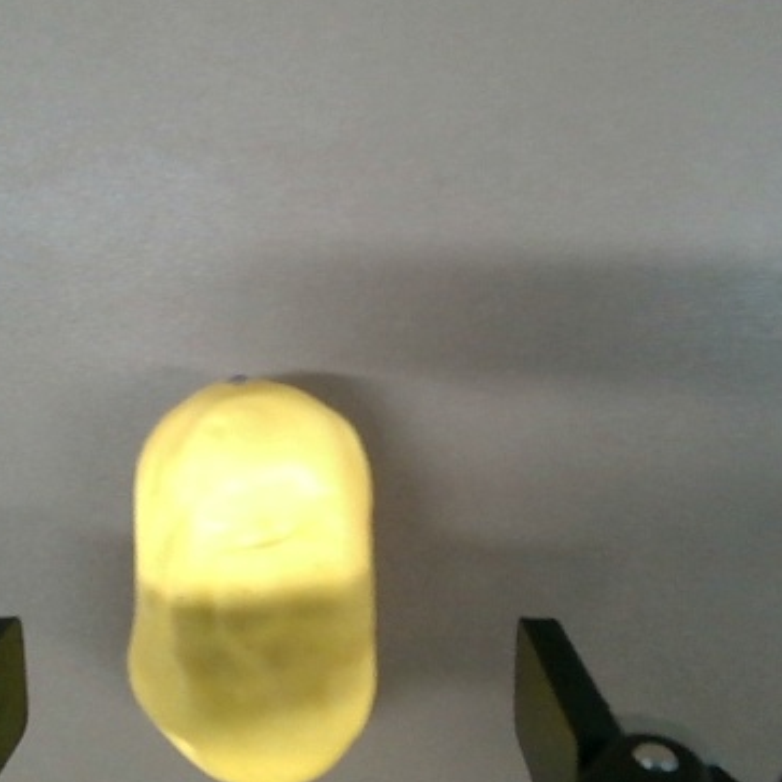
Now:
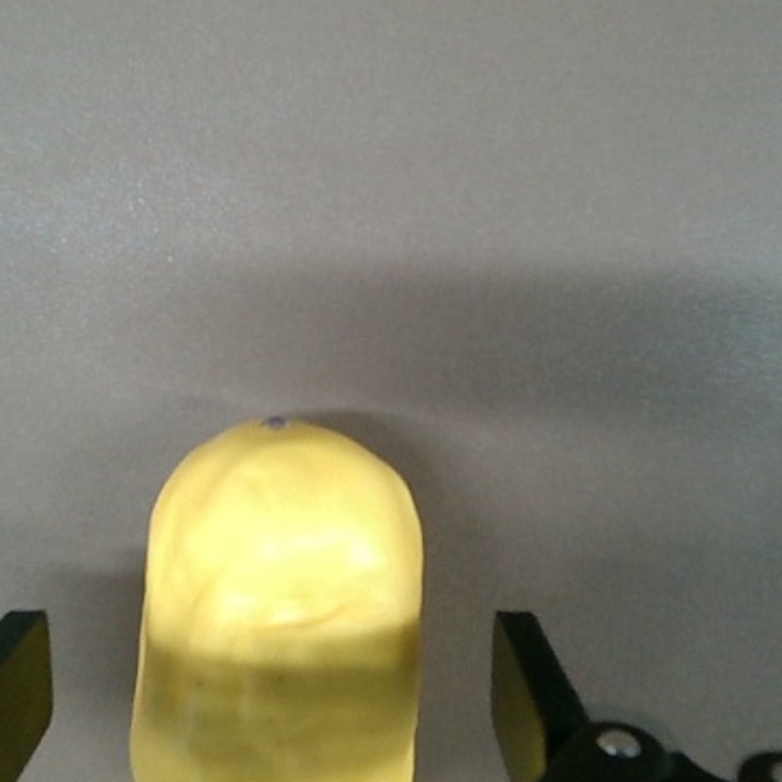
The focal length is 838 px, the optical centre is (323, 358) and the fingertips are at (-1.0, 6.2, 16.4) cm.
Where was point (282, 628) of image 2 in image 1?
[247, 549]
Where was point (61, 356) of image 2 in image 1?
[57, 336]
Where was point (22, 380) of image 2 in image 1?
[24, 359]
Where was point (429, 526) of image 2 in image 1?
[394, 475]
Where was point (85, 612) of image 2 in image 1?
[86, 563]
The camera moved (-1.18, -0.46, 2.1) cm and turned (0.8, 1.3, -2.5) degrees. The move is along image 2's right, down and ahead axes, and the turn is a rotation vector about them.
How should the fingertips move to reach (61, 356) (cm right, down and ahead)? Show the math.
Same point in image 1: (57, 336)
Lens distortion: small
With the camera's turn undone = (57, 336) rotated by (-0.8, -1.3, 2.5) degrees = (37, 336)
Disparity in x = 37 - 61 = -24 px
Pixels from centre = 37 - 323 = -286 px
Depth = (focal length · move right - pixels from centre · move ahead) / disparity = (838 · (-1.18) - (-286) · 2.1) / (-24) = (-988.84 - (-600.6)) / (-24) = -388.24 / (-24) = 16.2 cm
Right of the camera = (x - centre x) · depth / focal length = (61 - 323) · 16.2 / 838 = -5.1 cm
Down from the camera = (y - centre y) · depth / focal length = (356 - 358) · 16.2 / 838 = 0.0 cm
From the fingertips = (right, down, depth) - fingertips = (-5.1, 0.0, 16.2) - (-1.0, 6.2, 16.4) = (-4.1, -6.2, -0.2) cm
If I closed now, would that point be between the fingertips? no
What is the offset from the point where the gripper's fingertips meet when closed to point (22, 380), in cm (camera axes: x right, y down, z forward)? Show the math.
Same point in image 1: (24, 359)
Lens distortion: small
With the camera's turn undone = (24, 359) rotated by (-0.8, -1.3, 2.5) degrees = (2, 357)
Disparity in y = 357 - 380 = -23 px
Pixels from centre = 357 - 358 = -1 px
Depth = (focal length · move down - pixels from centre · move ahead) / disparity = (838 · (-0.46) - (-1) · 2.1) / (-23) = (-385.48 - (-2.1)) / (-23) = -383.38 / (-23) = 16.7 cm
Right of the camera = (x - centre x) · depth / focal length = (22 - 323) · 16.7 / 838 = -6.0 cm
Down from the camera = (y - centre y) · depth / focal length = (380 - 358) · 16.7 / 838 = 0.4 cm
From the fingertips = (right, down, depth) - fingertips = (-6.0, 0.4, 16.7) - (-1.0, 6.2, 16.4) = (-5.0, -5.8, 0.3) cm
If I closed now, would that point be between the fingertips? no
